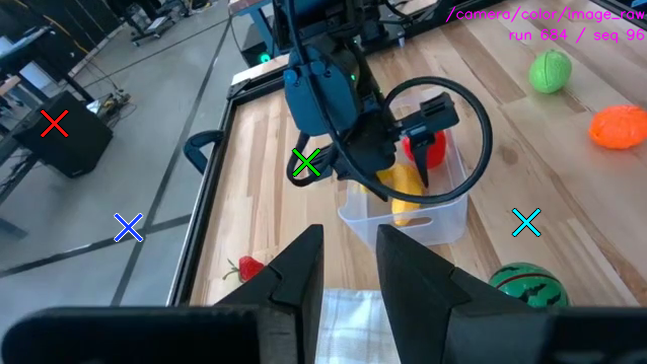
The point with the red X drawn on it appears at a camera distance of 316.5 cm.
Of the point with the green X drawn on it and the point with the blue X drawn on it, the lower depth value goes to the point with the green X drawn on it.
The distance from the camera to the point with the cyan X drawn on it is 36.2 cm.
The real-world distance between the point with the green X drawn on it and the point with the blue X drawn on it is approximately 234.6 cm.
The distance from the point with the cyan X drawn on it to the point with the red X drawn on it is 403.1 cm.
